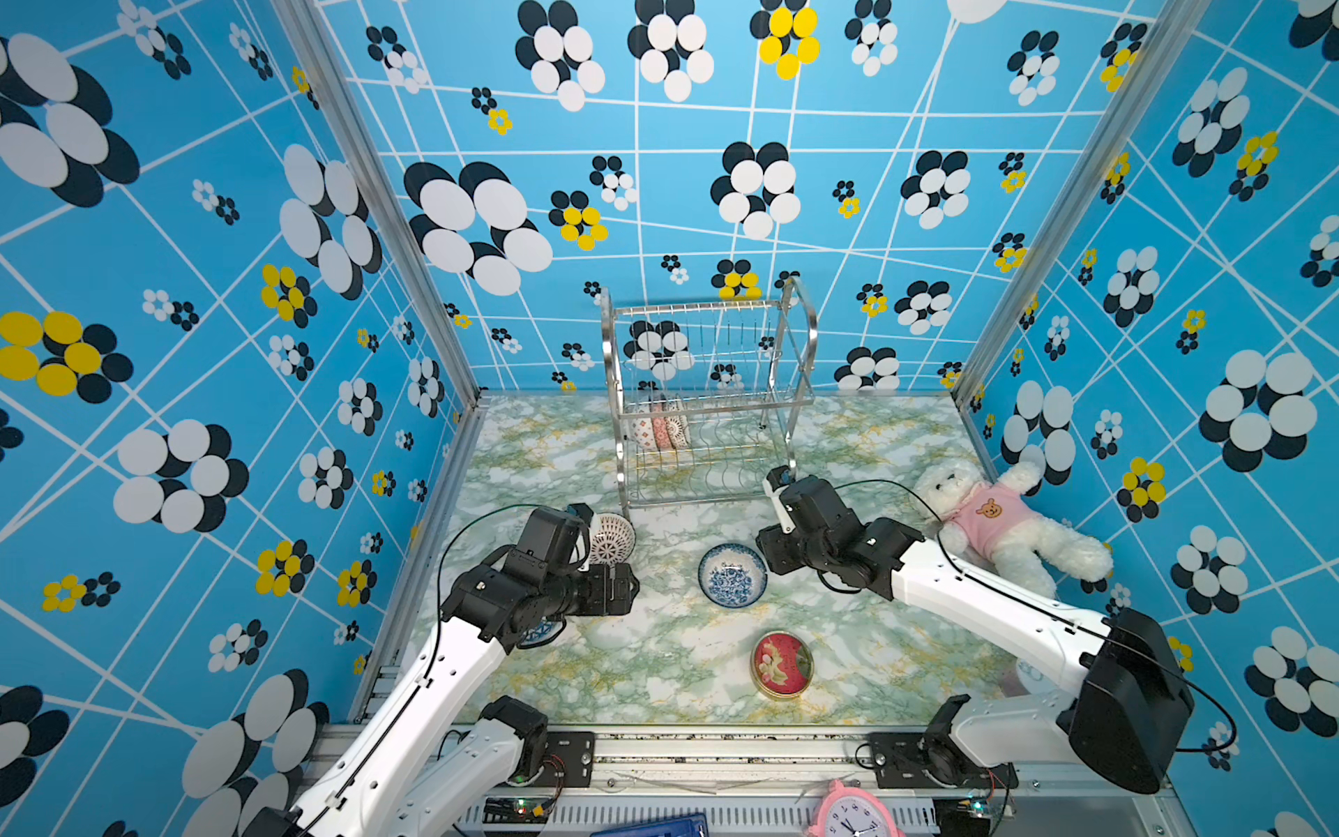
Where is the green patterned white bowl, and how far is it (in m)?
(642, 427), 0.988 m
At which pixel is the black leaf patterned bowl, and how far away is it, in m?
(663, 441), 1.002 m
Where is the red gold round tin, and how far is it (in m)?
(782, 664), 0.805 m
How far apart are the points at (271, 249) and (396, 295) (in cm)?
28.9
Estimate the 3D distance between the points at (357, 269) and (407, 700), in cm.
72.3
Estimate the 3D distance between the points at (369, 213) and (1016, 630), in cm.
109.4
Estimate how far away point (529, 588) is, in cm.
52.9
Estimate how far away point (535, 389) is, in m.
1.272
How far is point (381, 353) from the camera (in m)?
0.918
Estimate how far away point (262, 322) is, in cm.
67.1
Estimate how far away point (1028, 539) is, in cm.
88.2
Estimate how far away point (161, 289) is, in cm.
53.9
